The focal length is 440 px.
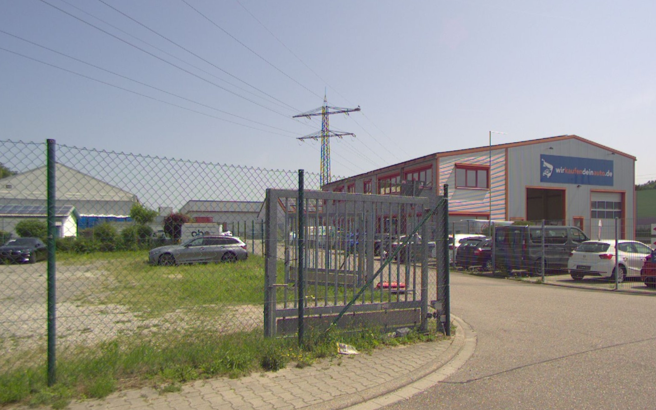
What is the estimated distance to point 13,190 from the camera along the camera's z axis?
61487 mm

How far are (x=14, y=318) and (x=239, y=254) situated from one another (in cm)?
1329

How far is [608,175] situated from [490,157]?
12420 mm

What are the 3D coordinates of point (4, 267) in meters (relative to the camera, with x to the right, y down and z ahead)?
(-14.20, 2.65, 19.62)

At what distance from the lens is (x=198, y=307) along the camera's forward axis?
31.0ft

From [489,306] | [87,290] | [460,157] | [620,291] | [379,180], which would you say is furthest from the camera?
[379,180]

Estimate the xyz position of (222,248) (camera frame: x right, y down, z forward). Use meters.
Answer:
(-5.10, 2.03, 21.56)

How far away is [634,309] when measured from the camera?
869 centimetres

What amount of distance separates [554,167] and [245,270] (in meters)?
28.7

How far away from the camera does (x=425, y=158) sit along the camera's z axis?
31.6 metres

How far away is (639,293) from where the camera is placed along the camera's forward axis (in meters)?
11.1

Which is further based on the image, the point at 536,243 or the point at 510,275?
the point at 536,243

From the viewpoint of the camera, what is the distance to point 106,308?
32.1 ft

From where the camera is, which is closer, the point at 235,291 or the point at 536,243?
the point at 235,291

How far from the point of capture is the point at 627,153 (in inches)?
1494

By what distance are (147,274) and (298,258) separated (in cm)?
1199

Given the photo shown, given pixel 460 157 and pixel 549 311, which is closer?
pixel 549 311

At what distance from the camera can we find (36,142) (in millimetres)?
3748

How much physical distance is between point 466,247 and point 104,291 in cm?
1399

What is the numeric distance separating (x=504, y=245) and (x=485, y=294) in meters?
7.42

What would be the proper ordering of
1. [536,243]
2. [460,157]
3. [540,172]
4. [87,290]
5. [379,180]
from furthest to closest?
[379,180], [540,172], [460,157], [536,243], [87,290]

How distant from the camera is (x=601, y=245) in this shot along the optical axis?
13.7 meters

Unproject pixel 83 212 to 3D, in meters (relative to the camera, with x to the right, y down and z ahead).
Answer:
(-33.86, 1.05, 62.21)
